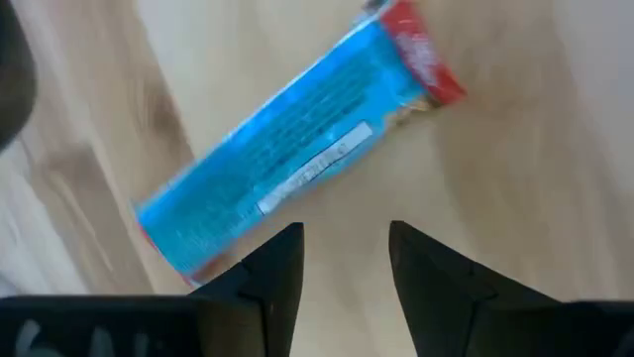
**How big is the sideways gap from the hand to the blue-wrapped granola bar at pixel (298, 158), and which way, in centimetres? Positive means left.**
1.7

